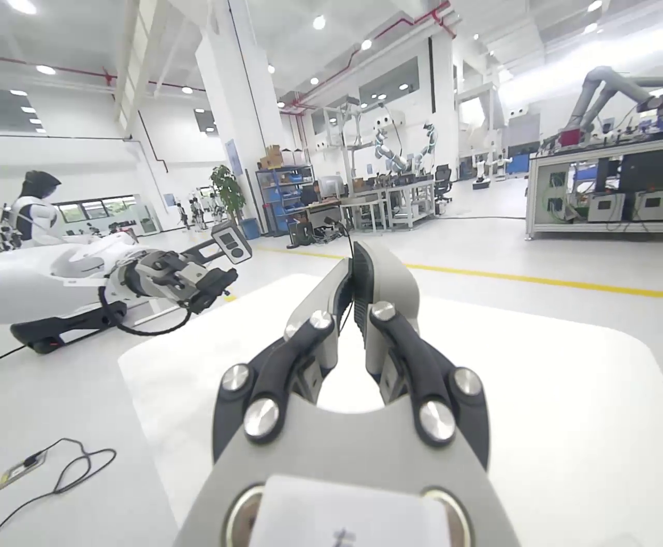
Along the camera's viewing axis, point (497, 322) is 50 centimeters out.
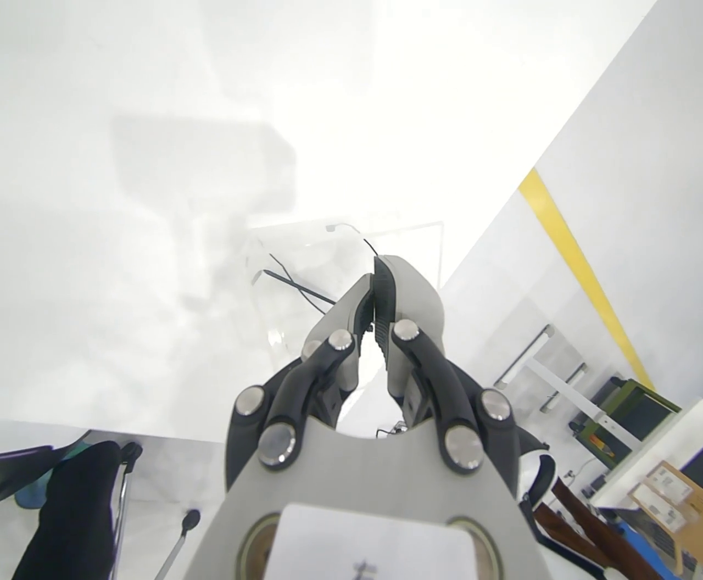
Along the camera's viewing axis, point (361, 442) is 6 centimeters out.
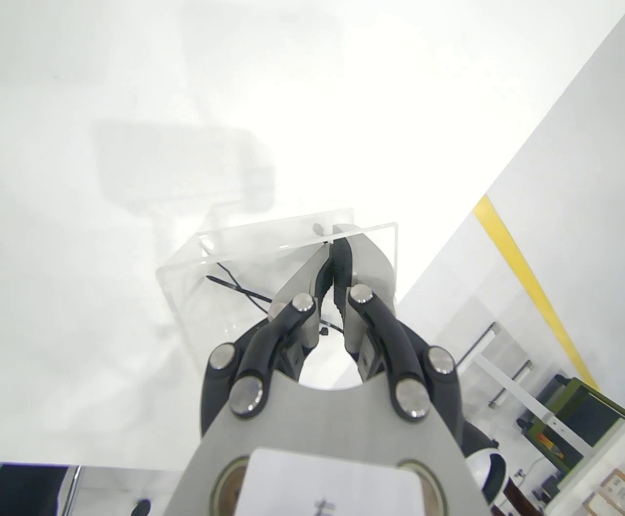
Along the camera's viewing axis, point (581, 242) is 144 centimeters out.
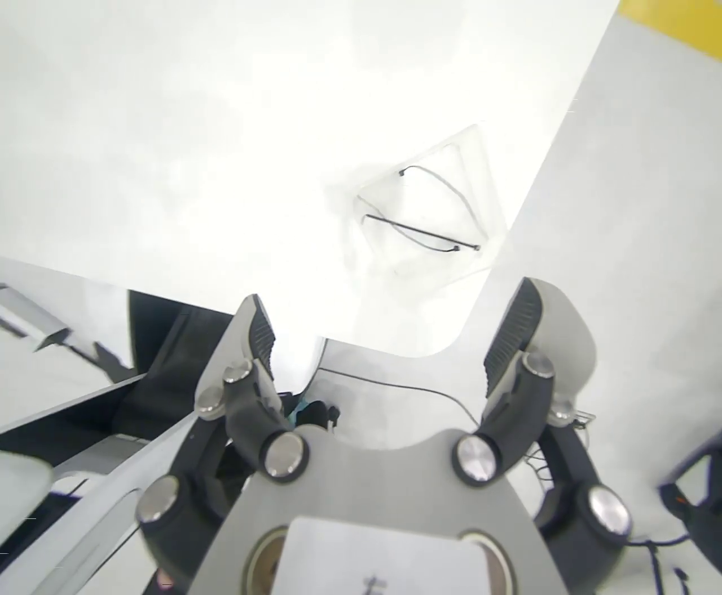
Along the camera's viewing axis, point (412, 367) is 109 centimeters out.
